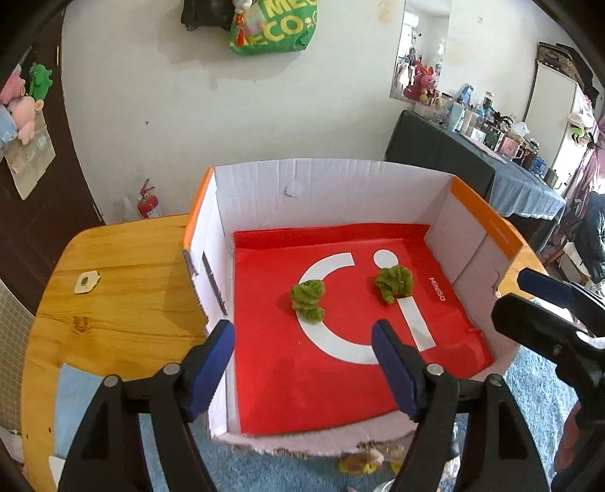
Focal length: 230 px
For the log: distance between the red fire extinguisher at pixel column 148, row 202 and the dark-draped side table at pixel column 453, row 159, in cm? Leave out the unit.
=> 148.8
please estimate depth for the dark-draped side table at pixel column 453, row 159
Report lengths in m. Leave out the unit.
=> 0.723
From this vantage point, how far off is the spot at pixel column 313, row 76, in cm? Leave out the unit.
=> 80.4
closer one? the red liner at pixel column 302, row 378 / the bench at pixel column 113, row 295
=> red liner
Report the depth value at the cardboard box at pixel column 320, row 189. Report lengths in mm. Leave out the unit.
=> 230
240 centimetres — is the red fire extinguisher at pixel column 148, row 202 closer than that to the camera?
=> Yes
